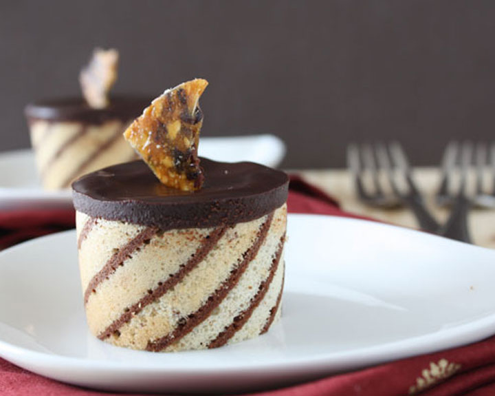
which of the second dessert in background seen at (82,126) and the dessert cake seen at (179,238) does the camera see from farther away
The second dessert in background.

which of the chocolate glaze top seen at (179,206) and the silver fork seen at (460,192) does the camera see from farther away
The silver fork.

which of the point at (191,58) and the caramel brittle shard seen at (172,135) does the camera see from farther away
The point at (191,58).

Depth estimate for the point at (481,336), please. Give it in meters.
0.377 meters.

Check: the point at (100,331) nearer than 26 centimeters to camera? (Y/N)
N.

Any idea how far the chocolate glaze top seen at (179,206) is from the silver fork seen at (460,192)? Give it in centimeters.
29.4 centimeters.

